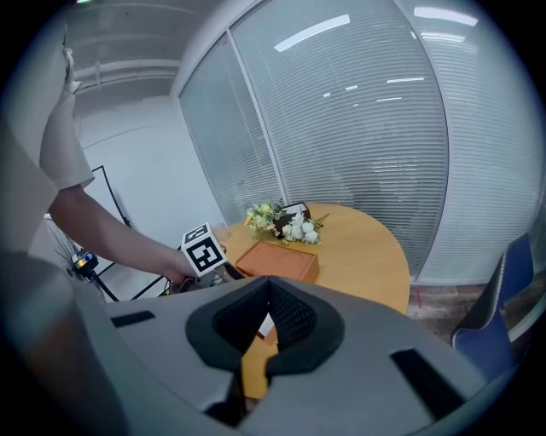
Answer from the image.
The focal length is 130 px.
Input: Please report the distance between the lens and the spot at (194,280). A rough figure will do. Don't use digits.
Output: Twenty-three centimetres.
Input: Which is closest to the camera between the spot at (216,220) and the spot at (361,253)?
Output: The spot at (361,253).
Input: The spot at (162,179) or the spot at (211,109): which one is farther away from the camera?
Output: The spot at (162,179).
